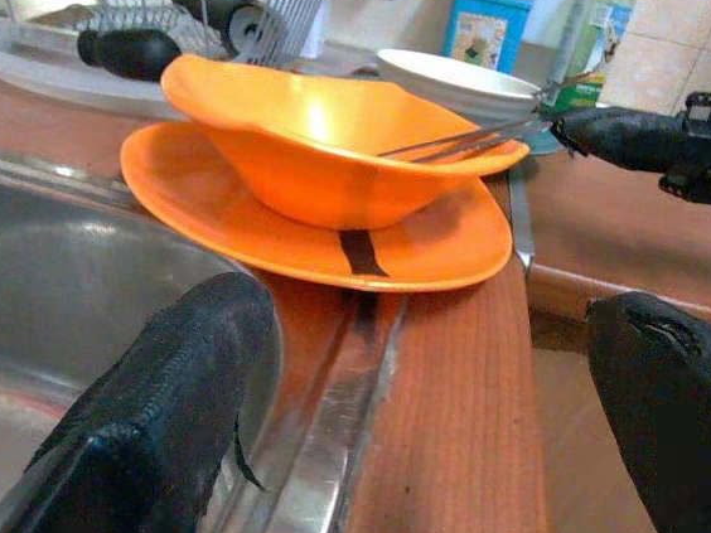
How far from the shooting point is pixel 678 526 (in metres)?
0.07

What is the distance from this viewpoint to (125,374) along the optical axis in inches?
2.58

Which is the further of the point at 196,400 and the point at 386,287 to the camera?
the point at 386,287

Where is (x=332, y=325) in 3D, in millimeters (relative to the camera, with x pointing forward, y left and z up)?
(217, 10, -25)

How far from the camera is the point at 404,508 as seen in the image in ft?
0.49

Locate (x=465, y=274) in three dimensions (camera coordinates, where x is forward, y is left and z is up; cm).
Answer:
(23.2, -5.1, -0.4)

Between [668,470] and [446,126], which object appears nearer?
[668,470]

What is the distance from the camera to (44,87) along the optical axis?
392 millimetres

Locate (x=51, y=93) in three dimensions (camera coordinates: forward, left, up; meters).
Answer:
(0.395, 0.232, 0.132)

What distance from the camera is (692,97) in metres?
0.28

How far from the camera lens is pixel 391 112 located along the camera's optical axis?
1.111 ft

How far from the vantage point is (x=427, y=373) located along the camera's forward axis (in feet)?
0.66

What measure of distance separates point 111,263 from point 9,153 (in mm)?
99

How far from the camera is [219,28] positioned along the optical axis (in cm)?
52.6

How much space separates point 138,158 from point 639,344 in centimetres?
25.5

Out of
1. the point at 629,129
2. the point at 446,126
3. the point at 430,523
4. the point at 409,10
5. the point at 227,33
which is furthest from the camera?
the point at 409,10

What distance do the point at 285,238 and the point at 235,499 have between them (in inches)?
4.94

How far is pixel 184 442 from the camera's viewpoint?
0.07 metres

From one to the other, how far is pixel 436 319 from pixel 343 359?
5.6cm

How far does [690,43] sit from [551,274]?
0.60 metres

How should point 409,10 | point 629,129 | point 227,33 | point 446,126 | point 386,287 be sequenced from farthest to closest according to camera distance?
point 409,10 > point 227,33 > point 446,126 > point 629,129 > point 386,287

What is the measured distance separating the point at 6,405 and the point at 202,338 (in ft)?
1.10
